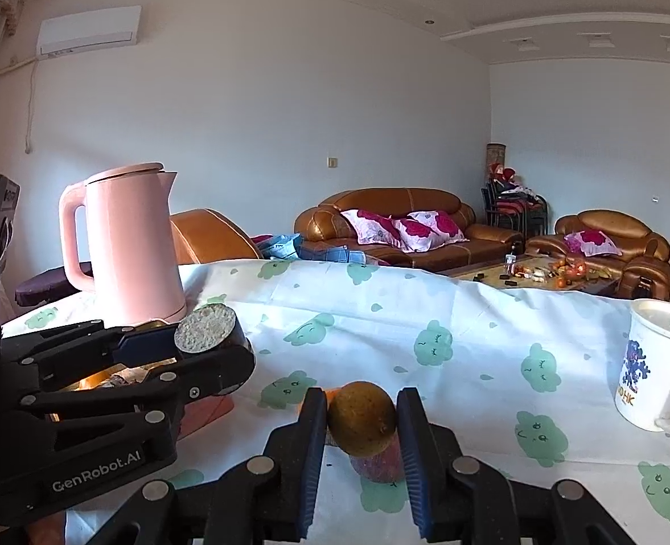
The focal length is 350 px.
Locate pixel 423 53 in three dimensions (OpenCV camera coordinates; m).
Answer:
(0.950, -2.537, 3.338)

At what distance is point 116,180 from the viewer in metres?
0.381

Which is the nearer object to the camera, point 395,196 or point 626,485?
point 626,485

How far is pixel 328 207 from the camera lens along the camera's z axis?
9.354ft

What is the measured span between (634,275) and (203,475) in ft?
10.797

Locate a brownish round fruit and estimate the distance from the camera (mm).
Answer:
(362, 417), 109 mm

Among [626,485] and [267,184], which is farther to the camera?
[267,184]

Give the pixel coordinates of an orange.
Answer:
[331, 392]

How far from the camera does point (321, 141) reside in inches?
115.43

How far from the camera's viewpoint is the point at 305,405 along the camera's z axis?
106 millimetres

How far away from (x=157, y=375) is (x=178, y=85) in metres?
2.755

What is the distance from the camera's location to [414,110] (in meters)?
3.426

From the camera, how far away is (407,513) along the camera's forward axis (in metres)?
0.165

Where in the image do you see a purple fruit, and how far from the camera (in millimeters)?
(378, 466), 176 millimeters

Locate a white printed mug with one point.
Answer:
[662,372]

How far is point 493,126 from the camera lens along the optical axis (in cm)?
414.1

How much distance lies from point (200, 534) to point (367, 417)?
0.067 metres

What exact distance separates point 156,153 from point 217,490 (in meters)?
2.662

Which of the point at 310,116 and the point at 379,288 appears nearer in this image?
the point at 379,288

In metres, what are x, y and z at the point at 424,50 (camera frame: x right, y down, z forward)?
(0.959, -2.574, 3.338)

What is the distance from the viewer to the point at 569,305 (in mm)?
336

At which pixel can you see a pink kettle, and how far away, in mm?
[127, 245], 405 mm
